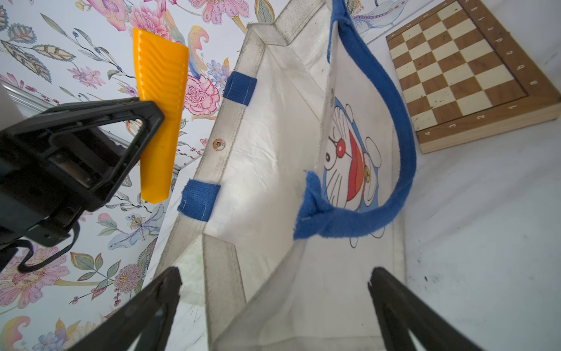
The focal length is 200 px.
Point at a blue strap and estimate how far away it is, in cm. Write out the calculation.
Pixel: (240, 84)
Edge pixels: (234, 101), (244, 74)
Size in pixels = √((244 - 234)² + (101 - 74)²) = 29 px
True size ≈ 3.7 cm
Distance from the camera = focal length × true size / size in pixels = 200 × 3.7 / 29 = 25.5 cm
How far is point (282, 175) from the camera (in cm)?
27.4
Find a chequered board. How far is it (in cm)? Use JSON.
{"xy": [456, 79], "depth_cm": 26.4}
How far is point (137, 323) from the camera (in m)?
0.068
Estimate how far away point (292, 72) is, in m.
0.279
